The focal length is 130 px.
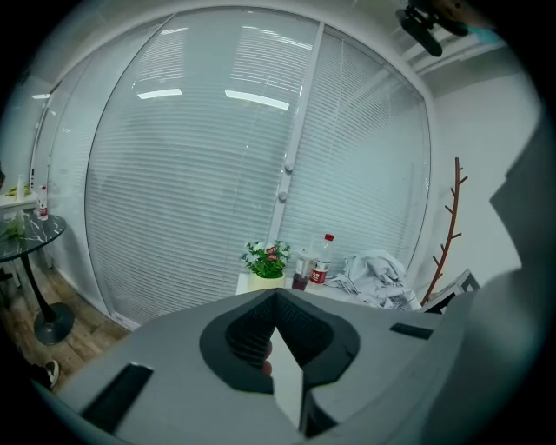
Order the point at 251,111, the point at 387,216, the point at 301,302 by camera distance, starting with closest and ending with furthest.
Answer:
the point at 301,302 → the point at 251,111 → the point at 387,216

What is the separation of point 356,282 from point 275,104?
31.01 inches

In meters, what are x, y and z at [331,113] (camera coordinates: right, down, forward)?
(0.233, -0.481, 0.455)

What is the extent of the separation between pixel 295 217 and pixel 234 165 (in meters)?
0.305

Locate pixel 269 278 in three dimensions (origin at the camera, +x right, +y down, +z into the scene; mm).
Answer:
(-26, 168, 375)

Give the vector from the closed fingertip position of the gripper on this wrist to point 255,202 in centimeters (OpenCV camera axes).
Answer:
(-9.2, -13.0, 36.7)

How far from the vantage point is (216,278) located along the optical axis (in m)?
0.501

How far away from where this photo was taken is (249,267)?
381 mm

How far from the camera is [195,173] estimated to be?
421 millimetres

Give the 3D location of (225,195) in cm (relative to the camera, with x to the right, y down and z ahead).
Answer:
(-19.4, -10.1, 45.4)

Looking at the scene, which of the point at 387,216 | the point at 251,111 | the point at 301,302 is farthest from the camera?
the point at 387,216

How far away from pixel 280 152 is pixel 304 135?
0.127 meters

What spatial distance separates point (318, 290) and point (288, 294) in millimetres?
462

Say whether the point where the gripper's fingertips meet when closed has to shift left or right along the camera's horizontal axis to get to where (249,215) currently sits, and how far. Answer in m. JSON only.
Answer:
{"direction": "left", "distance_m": 0.115}

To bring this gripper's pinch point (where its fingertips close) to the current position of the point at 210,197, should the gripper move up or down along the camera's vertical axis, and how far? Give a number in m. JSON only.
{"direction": "up", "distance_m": 0.145}

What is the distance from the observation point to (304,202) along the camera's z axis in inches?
19.95

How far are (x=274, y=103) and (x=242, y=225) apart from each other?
498 millimetres

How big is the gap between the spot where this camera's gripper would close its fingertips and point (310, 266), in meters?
0.366

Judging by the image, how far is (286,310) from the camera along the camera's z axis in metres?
0.084

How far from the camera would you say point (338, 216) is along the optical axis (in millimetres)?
545

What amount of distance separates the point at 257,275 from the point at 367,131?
2.635ft

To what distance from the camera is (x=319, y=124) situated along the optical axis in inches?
18.00

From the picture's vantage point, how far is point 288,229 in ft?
1.688

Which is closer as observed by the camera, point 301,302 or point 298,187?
point 301,302

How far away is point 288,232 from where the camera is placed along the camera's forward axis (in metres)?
0.517

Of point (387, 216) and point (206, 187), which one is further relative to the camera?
point (387, 216)

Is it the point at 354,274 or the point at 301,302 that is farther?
the point at 354,274
